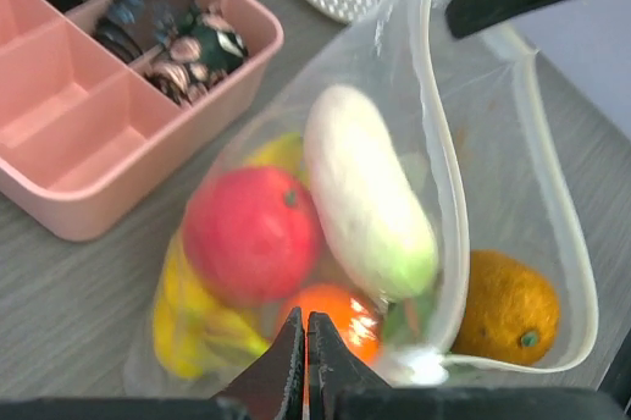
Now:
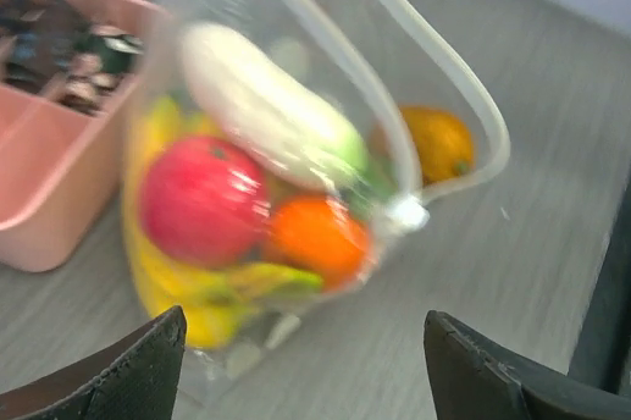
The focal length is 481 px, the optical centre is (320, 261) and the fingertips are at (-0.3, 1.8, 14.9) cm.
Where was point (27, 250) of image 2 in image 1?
[68, 219]
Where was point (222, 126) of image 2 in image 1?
[310, 176]
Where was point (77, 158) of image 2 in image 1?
[155, 146]
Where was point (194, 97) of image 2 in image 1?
[303, 140]
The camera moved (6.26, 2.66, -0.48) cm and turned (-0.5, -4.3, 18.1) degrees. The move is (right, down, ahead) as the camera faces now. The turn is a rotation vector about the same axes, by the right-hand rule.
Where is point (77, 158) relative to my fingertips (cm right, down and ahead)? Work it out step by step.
Match in image 1: (155, 146)
Lens distortion: small
Without the rotation = (155, 146) rotated by (0.5, 4.3, -18.1) degrees = (166, 195)
Parallax in x = 166 − 77 = 89 px
Pixels from centre = 166 − 320 = -154 px
Depth = (focal length × move right − pixels from centre × move ahead) ÷ parallax = (481 × 6.26 − (-154) × (-0.48)) ÷ 89 = (3011.06 − 73.92) ÷ 89 = 2937.14 ÷ 89 = 33.0 cm
Right of the camera ≈ -16.9 cm
Down from the camera ≈ -7.2 cm
Offset = (right, down, depth) − fingertips = (-16.9, -7.2, 33.0) − (-0.3, 1.8, 14.9) = (-16.6, -9.0, 18.1) cm
Would the fingertips close on that exact spot? no
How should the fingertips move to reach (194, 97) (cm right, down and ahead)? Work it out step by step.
Match in image 1: (303, 140)
Lens distortion: small
Without the rotation = (303, 140) rotated by (0.5, 4.3, -18.1) degrees = (301, 142)
Parallax in x = 301 − 194 = 107 px
Pixels from centre = 301 − 320 = -19 px
Depth = (focal length × move right − pixels from centre × move ahead) ÷ parallax = (481 × 6.26 − (-19) × (-0.48)) ÷ 107 = (3011.06 − 9.12) ÷ 107 = 3001.94 ÷ 107 = 28.1 cm
Right of the camera = (x − centre x) × depth ÷ focal length = (194 − 320) × 28.1 ÷ 481 = -7.4 cm
Down from the camera = (y − centre y) × depth ÷ focal length = (97 − 261) × 28.1 ÷ 481 = -9.6 cm
Offset = (right, down, depth) − fingertips = (-7.4, -9.6, 28.1) − (-0.3, 1.8, 14.9) = (-7.1, -11.4, 13.2) cm
Would the fingertips close on that exact spot? no
